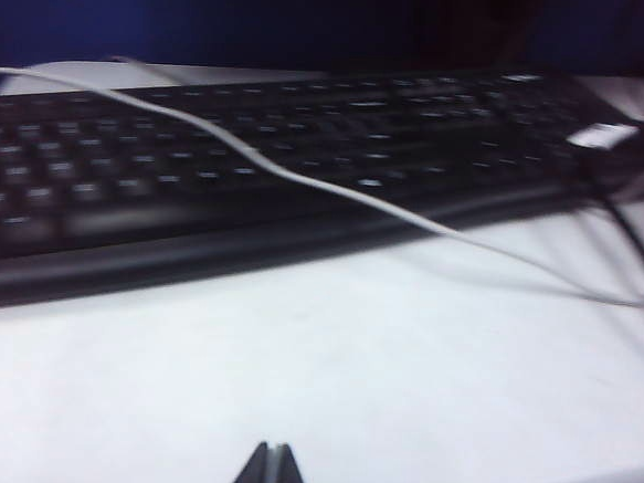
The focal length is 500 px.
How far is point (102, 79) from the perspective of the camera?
441 millimetres

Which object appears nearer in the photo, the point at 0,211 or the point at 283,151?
the point at 0,211

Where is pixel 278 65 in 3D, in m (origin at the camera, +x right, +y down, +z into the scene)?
(-0.044, -0.178, 0.511)

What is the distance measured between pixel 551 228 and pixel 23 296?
277 mm

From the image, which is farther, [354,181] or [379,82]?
[379,82]

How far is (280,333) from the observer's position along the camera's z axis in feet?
0.698

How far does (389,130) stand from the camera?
1.009ft

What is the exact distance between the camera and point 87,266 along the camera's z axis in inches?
8.44

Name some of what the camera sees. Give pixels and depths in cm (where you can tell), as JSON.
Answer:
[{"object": "thin white cable", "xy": [291, 175]}, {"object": "keyboard", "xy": [235, 157], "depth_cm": 26.8}]

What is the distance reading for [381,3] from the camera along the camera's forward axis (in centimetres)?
48.7

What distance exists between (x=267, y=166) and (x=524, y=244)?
0.149 metres

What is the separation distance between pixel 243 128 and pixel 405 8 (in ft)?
0.948

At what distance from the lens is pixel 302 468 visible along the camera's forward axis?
16.7 cm

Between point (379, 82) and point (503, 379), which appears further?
point (379, 82)

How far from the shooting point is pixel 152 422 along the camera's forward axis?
0.574ft

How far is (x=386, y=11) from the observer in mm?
492

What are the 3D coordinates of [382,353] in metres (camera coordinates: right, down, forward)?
(0.025, 0.047, 0.209)

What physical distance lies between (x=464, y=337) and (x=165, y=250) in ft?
0.453
